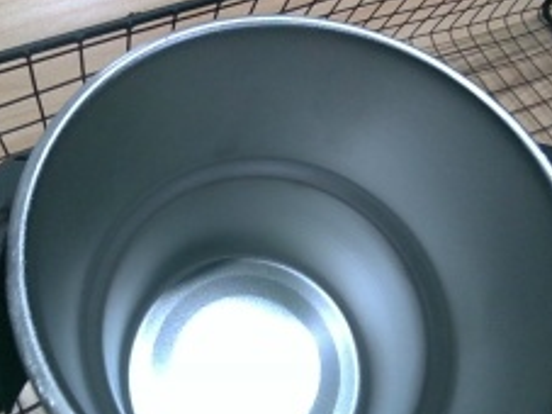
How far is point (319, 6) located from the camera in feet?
0.842

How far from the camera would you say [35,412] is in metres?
0.160

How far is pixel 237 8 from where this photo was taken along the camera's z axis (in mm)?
246

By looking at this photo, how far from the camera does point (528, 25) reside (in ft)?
0.932

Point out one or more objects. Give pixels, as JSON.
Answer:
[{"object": "metal cup", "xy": [295, 252]}]

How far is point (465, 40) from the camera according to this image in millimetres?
269

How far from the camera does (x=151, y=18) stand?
13.1 cm
